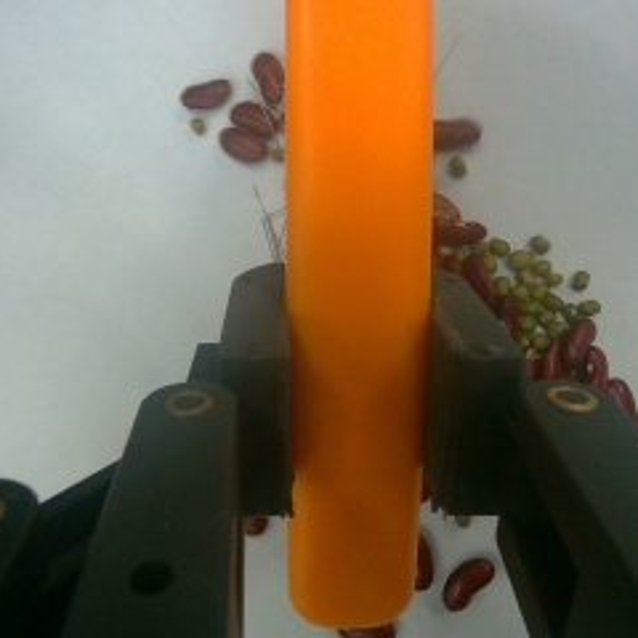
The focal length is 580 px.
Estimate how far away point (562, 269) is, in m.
0.145
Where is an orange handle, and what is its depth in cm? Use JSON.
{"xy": [360, 41], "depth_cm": 7.1}
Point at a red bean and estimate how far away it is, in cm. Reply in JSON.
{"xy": [474, 575], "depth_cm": 15.1}
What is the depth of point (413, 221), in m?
0.073
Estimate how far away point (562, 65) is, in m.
0.145
